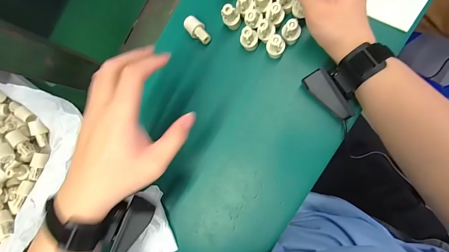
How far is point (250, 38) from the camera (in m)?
0.328
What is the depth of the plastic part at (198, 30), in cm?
36.3
